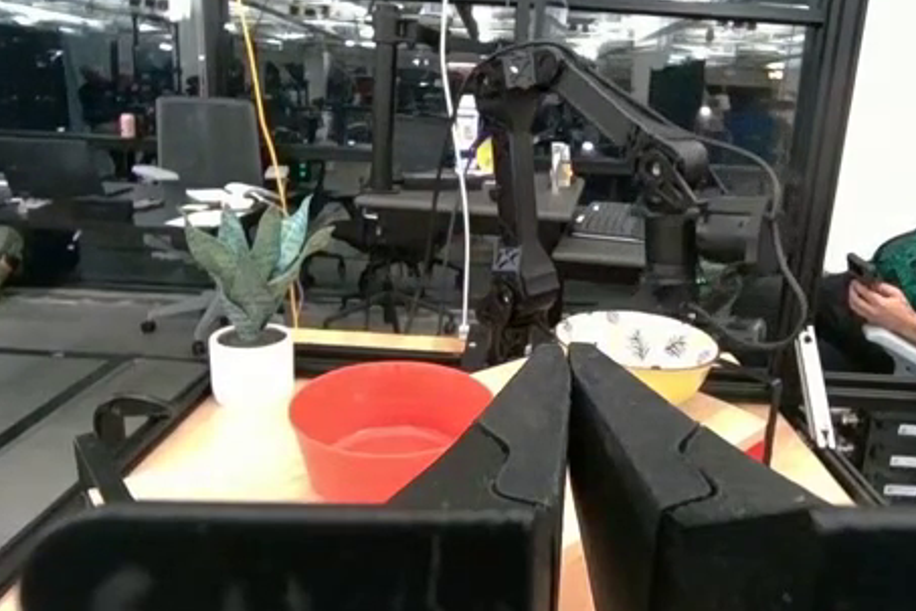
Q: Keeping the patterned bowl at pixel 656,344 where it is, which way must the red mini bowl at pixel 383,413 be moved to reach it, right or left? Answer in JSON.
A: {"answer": "right"}
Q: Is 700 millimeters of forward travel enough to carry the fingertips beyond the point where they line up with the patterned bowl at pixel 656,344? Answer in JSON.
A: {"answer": true}
